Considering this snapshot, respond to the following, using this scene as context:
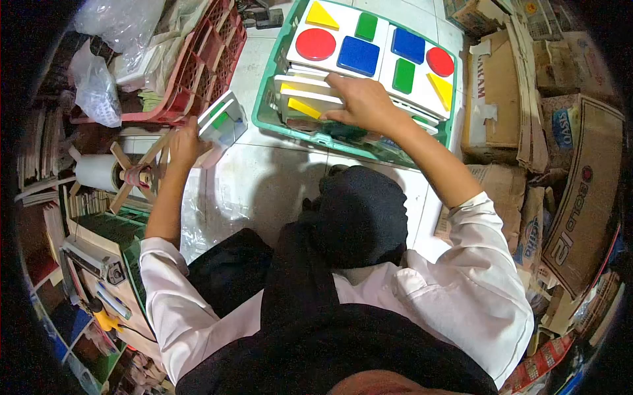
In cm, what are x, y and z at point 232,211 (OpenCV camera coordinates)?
(-31.4, 3.9, 63.3)

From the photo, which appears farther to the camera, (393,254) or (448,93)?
(448,93)

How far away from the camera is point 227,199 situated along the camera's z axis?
626 millimetres

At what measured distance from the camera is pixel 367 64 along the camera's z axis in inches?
13.93

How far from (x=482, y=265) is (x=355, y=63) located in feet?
1.368

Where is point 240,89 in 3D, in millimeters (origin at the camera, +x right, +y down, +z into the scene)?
(-281, -368, 556)

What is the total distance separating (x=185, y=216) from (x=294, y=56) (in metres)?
0.635

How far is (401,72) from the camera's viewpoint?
0.363 meters

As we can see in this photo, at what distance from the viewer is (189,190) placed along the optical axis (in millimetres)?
601

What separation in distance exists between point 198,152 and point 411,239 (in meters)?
0.763

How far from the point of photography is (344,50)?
342 mm

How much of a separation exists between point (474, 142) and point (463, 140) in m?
0.070

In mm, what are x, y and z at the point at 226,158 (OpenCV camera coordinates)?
(-325, -135, 603)

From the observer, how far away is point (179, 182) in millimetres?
312

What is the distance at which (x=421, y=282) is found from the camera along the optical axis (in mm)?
186

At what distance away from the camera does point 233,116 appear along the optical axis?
45.1cm

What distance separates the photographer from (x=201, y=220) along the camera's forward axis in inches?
24.74

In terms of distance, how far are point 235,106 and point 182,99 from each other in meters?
0.142

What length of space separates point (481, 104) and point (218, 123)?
0.866 metres

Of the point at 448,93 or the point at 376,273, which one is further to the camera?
the point at 448,93
